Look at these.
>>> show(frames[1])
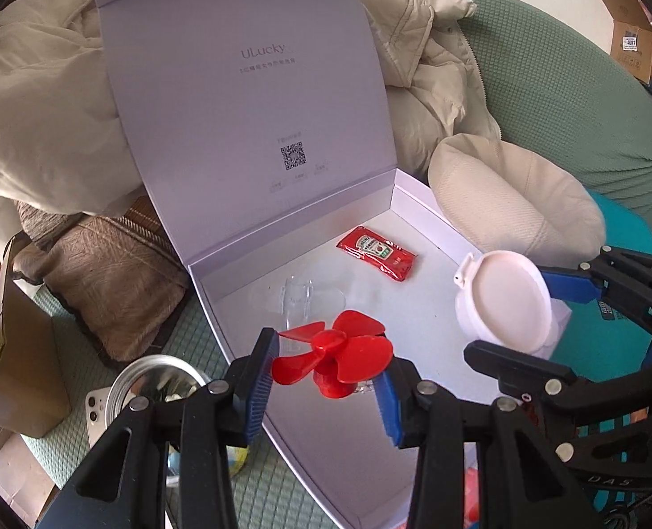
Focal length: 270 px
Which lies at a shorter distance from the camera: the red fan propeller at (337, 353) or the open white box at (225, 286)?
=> The red fan propeller.
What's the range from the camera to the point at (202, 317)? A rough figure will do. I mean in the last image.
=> Approximately 22 cm.
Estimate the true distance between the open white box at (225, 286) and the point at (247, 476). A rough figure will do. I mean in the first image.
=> Approximately 16 cm.
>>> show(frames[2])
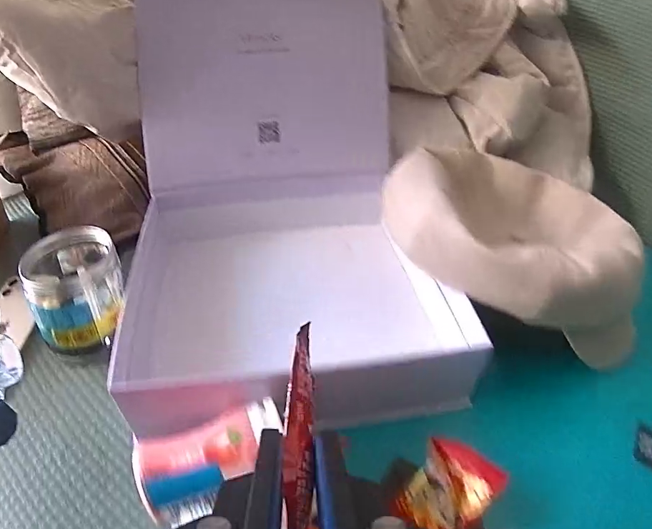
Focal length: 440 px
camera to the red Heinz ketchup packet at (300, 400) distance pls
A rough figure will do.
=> Approximately 12 cm.
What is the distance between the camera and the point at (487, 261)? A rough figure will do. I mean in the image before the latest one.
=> Approximately 12 cm.
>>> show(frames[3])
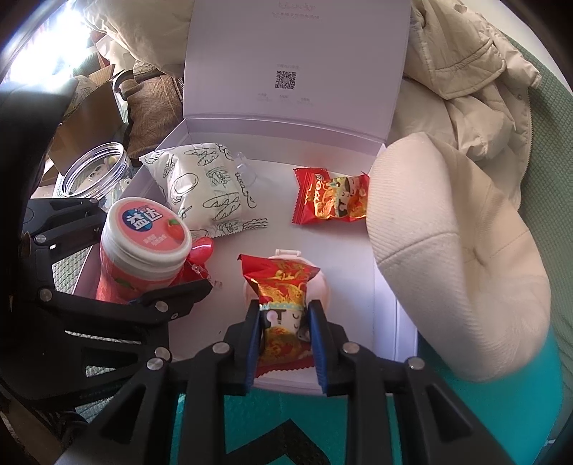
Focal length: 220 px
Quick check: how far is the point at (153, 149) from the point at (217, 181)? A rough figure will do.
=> Approximately 16 cm.
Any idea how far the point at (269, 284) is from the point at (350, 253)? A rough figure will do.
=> Approximately 10 cm.
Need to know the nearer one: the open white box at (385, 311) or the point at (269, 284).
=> The point at (269, 284).
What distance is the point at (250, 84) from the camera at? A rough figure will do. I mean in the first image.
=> Approximately 16 cm.
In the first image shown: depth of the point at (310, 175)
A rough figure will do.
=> Approximately 21 cm.
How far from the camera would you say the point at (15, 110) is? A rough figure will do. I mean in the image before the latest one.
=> Approximately 42 cm.
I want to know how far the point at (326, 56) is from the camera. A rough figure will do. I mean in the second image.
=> Approximately 36 cm.
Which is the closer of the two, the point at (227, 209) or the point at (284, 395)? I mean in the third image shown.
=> The point at (284, 395).
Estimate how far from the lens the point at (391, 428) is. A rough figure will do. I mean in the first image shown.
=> Approximately 7 cm.
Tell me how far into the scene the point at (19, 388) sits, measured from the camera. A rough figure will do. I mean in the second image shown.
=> Approximately 27 cm.
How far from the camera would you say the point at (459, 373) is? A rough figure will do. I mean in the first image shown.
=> Approximately 18 cm.
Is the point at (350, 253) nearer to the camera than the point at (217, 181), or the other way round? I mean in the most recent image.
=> The point at (217, 181).
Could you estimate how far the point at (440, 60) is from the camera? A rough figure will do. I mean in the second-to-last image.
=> Approximately 43 cm.
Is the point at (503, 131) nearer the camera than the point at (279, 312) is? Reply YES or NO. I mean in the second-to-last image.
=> NO.
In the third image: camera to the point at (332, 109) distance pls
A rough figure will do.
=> Approximately 18 cm.
